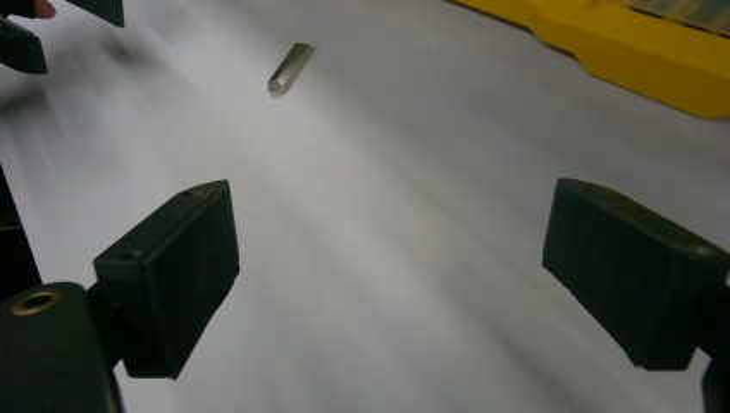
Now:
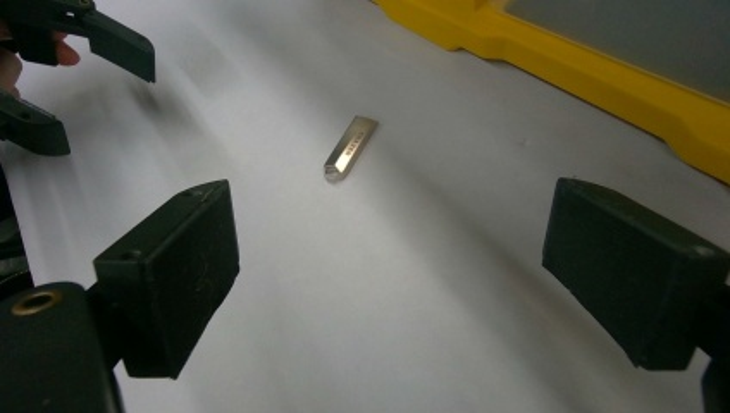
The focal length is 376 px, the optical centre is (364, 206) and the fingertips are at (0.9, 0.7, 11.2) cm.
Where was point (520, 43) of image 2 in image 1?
out of view
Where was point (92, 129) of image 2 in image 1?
[68, 80]
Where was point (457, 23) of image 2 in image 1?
out of view
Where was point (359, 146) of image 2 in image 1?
[298, 65]
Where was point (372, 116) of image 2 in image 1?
[309, 42]
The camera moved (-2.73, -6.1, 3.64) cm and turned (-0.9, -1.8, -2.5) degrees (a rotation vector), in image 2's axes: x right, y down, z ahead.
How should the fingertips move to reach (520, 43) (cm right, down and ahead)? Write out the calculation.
Match in image 1: out of view, so can't triangulate
Estimated depth ≈ 16.5 cm
Right of the camera = (x − centre x) × depth ÷ focal length = (520 − 364) × 16.5 ÷ 376 = 6.8 cm
Down from the camera = (y − centre y) × depth ÷ focal length = (43 − 206) × 16.5 ÷ 376 = -7.2 cm
Offset = (right, down, depth) − fingertips = (6.8, -7.2, 16.5) − (0.9, 0.7, 11.2) = (5.9, -7.9, 5.3) cm
Is that point where the fingertips would close? no
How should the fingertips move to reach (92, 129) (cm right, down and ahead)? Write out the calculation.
Match in image 1: (68, 80)
Lens distortion: small
Without the rotation = (68, 80) rotated by (0.9, 1.8, 2.5) degrees = (91, 64)
Disparity in y = 64 − 129 = -65 px
Pixels from centre = 64 − 206 = -142 px
Depth = (focal length × move down − pixels from centre × move ahead) ÷ disparity = (376 × (-6.1) − (-142) × 3.64) ÷ (-65) = (-2293.6 − (-516.88)) ÷ (-65) = -1776.72 ÷ (-65) = 27.3 cm
Right of the camera ≈ -20.0 cm
Down from the camera ≈ -5.6 cm
Offset = (right, down, depth) − fingertips = (-20.0, -5.6, 27.3) − (0.9, 0.7, 11.2) = (-20.9, -6.3, 16.1) cm
Is that point where the fingertips would close? no
